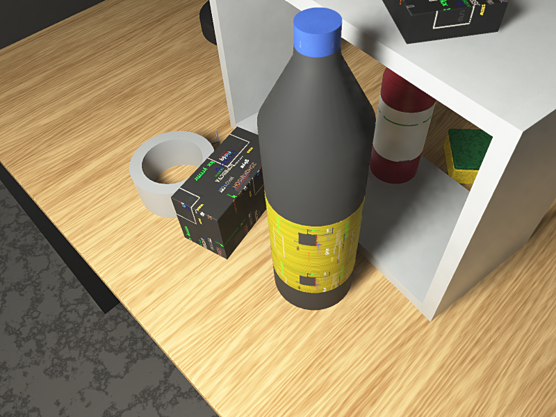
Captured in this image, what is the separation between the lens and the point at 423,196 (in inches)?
22.72

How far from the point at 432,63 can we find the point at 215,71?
50.9 cm

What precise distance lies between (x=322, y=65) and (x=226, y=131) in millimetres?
403

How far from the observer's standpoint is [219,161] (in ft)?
1.782

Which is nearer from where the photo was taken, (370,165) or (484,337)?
(484,337)

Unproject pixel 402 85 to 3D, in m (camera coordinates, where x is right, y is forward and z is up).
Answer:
(0.126, 0.481, 0.124)

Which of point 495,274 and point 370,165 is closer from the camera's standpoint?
point 495,274

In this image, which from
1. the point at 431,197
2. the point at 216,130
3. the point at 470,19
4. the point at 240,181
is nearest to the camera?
the point at 470,19

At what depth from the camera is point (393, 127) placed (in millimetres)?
523

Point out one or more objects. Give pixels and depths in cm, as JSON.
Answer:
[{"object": "bottle", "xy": [315, 164], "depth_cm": 32.9}, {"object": "box", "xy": [223, 195], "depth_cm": 51.2}]

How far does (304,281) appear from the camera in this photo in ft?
1.515

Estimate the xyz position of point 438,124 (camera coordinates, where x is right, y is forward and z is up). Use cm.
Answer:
(22.7, 67.4, 11.9)

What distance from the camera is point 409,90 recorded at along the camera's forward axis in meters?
0.480

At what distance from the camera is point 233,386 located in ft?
1.525

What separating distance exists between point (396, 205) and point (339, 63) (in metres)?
0.298

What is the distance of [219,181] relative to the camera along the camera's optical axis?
0.525m

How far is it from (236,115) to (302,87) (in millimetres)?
366

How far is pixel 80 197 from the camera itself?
625 millimetres
